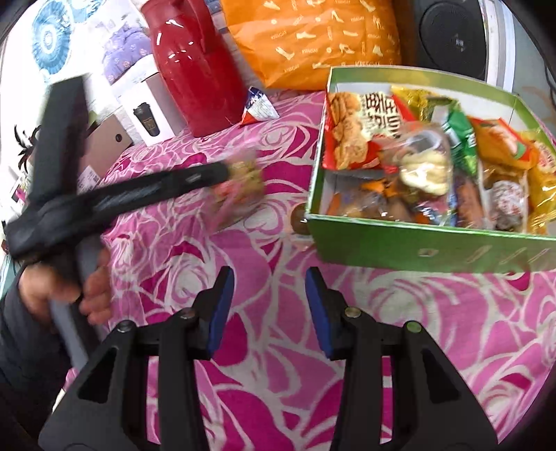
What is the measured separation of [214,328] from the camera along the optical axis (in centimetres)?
7.1

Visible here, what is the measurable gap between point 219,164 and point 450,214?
180 mm

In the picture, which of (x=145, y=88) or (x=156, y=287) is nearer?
(x=156, y=287)

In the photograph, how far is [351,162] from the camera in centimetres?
12.9

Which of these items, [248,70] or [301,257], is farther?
[248,70]

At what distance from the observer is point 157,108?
0.345 metres

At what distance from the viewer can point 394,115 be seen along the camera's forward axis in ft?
0.427

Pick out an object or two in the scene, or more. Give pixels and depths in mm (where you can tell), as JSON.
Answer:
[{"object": "green box", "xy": [417, 243], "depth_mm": 91}, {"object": "small round brown snack", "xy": [299, 222]}, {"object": "blurred packet", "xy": [240, 191], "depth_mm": 179}, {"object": "white carton", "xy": [146, 111], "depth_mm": 349}]

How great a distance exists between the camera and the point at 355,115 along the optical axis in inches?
4.92

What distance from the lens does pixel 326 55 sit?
0.785 feet

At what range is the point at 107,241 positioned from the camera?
0.847ft

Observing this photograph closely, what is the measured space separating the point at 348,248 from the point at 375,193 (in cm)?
3.9

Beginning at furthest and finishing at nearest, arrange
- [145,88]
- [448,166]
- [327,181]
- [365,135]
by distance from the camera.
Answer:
[145,88] → [327,181] → [365,135] → [448,166]

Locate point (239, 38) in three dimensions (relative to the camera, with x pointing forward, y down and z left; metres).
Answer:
(0.222, -0.257, 0.040)

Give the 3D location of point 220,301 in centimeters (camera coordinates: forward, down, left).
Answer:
(8.5, 3.5, 2.0)

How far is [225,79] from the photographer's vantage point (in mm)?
291

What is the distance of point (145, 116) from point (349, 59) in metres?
0.402

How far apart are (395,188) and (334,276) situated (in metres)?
0.075
